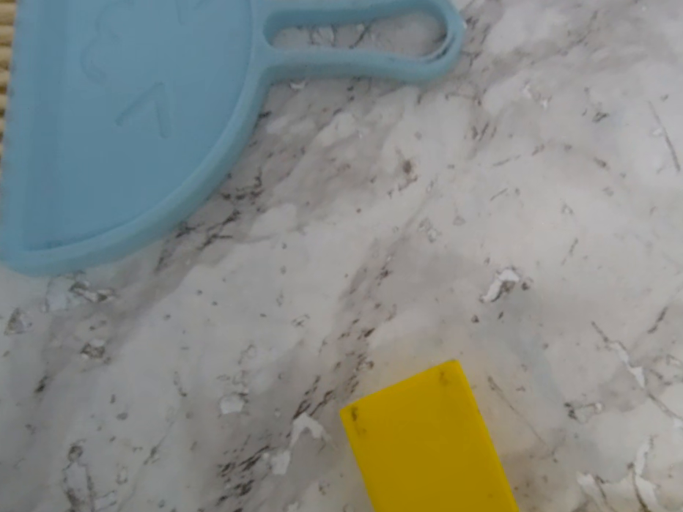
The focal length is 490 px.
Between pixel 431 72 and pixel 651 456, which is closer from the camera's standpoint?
pixel 651 456

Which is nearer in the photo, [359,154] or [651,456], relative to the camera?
[651,456]

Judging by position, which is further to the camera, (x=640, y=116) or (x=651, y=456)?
(x=640, y=116)

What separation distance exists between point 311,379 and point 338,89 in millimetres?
78

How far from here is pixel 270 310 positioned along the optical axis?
0.451 feet

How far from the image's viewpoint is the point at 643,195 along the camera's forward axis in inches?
5.13

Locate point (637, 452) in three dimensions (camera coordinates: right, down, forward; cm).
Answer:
(7.7, 4.7, 11.2)

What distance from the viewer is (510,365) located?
0.123 meters

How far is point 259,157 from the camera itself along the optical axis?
0.151 meters

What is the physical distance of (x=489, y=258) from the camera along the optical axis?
0.132 meters

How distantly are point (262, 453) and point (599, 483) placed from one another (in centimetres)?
8.7

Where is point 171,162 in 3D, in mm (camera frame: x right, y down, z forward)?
(-44, -22, 148)

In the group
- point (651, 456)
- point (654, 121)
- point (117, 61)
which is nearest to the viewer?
point (651, 456)

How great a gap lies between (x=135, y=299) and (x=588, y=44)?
0.146 m

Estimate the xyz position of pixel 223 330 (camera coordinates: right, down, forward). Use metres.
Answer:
(-0.031, 0.020, 0.138)

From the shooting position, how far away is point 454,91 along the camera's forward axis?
5.81 inches

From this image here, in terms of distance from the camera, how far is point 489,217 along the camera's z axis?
13.5cm

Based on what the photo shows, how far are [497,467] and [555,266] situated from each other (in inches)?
2.23

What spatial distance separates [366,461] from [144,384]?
6.7cm

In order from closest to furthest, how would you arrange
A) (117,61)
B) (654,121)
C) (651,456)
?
(651,456) < (654,121) < (117,61)

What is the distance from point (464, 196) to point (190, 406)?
0.091m

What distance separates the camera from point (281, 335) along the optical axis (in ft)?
0.443

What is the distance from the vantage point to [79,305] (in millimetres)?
145
